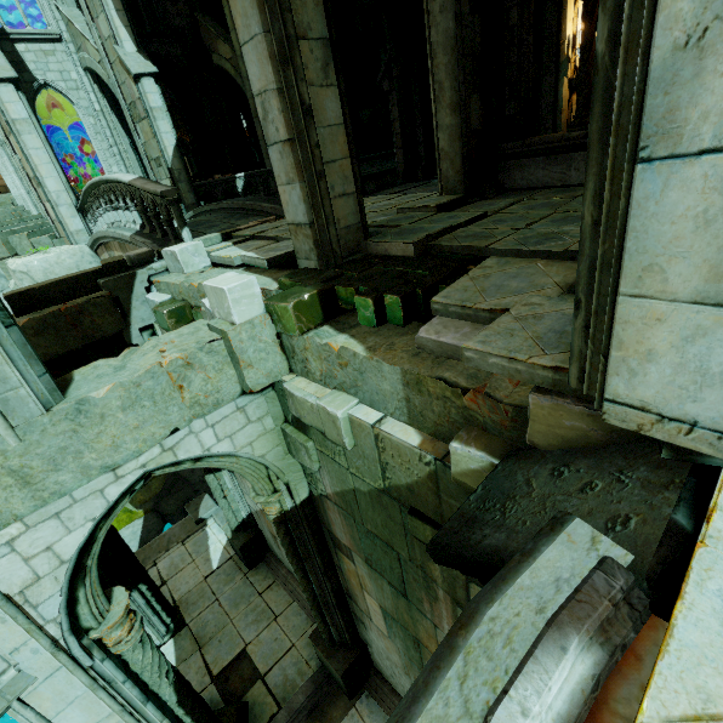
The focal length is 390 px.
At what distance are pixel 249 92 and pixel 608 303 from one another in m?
22.4

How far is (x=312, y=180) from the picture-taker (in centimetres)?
455

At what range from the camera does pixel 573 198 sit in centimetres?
537

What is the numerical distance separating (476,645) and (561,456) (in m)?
1.27

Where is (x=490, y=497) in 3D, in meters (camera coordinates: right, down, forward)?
(0.69, 0.73, 2.08)

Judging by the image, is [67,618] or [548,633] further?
[67,618]

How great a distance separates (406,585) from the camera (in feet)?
15.0

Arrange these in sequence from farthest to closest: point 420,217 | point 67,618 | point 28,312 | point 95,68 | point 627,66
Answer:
1. point 95,68
2. point 28,312
3. point 420,217
4. point 67,618
5. point 627,66

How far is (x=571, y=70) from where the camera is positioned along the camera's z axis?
26.1ft

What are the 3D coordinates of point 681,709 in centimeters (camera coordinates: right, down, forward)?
(70, 76, 85)

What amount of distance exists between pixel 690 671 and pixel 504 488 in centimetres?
120

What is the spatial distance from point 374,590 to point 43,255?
14667 mm

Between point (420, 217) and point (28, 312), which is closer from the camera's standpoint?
point (420, 217)

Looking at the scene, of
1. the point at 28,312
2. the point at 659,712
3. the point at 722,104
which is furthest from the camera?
the point at 28,312

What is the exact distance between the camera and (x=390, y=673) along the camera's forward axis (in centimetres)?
715

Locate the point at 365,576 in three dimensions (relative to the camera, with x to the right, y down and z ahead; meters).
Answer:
(0.06, 3.09, 5.58)

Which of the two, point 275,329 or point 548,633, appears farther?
point 275,329

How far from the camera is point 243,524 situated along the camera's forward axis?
10183 mm

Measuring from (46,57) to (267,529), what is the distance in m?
21.4

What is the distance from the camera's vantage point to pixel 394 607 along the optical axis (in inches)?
207

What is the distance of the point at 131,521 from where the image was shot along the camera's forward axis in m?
16.4

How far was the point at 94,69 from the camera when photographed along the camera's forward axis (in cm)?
1637

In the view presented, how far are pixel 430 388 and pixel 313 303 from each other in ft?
5.54
